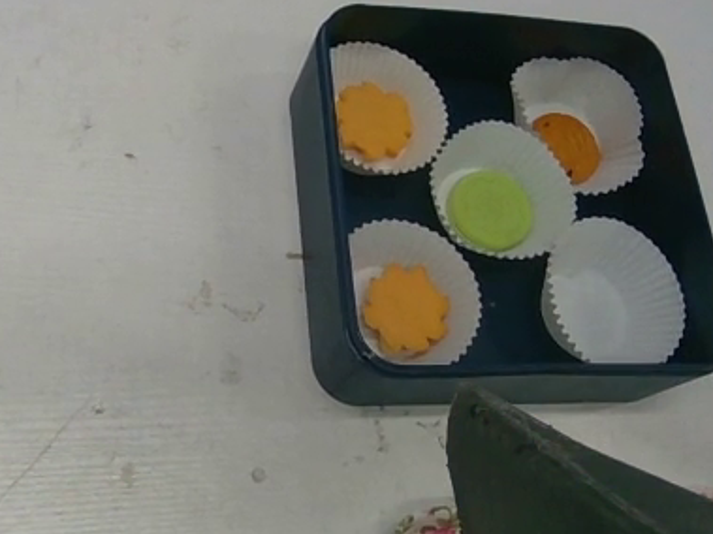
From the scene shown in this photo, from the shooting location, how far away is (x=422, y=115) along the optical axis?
0.437 metres

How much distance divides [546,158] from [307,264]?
5.48 inches

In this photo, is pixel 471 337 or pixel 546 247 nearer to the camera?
pixel 471 337

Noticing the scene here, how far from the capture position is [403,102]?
44.0 cm

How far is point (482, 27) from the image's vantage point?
0.434 meters

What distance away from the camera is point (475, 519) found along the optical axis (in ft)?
0.440

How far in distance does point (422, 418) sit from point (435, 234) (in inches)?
3.46

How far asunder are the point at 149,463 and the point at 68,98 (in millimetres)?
189

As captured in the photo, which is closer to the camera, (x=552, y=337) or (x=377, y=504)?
(x=377, y=504)

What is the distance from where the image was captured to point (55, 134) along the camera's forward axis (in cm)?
38.9

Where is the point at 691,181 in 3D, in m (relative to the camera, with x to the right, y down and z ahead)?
(0.159, -0.041, 0.425)

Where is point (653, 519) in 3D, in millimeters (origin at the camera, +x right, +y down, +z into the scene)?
(30, 26, 88)

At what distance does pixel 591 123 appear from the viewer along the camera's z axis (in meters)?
0.482

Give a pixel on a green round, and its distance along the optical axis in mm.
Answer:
(490, 207), 440 mm

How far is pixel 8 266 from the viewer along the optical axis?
1.172ft

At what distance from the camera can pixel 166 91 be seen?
41.8 centimetres

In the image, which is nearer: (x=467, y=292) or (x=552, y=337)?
(x=467, y=292)

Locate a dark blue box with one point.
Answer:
[309, 219]

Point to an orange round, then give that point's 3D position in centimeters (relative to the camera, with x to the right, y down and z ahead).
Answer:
[565,145], at (11.1, -6.6, 47.1)

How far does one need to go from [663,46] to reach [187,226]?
0.325m
